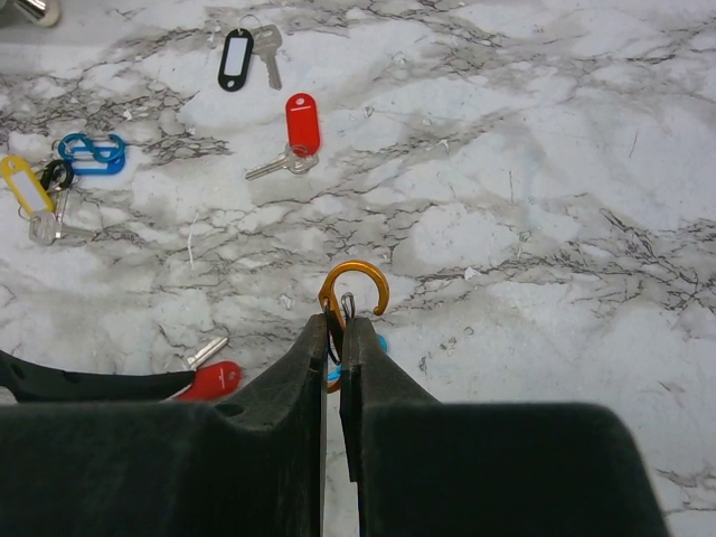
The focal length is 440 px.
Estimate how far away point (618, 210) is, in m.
0.281
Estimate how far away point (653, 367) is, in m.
0.265
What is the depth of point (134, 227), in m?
0.318
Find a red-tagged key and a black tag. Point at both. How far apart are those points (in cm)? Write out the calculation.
Red-tagged key: at (302, 112), depth ≈ 31.3 cm
Black tag: at (239, 41), depth ≈ 32.6 cm
Gap across the image ≈ 7.6 cm
Depth gap = 32.6 - 31.3 = 1.3 cm
Distance = √(gap across the image² + depth gap²) = √(7.6² + 1.3²) = 7.7 cm
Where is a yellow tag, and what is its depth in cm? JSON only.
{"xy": [20, 179], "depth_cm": 31.6}
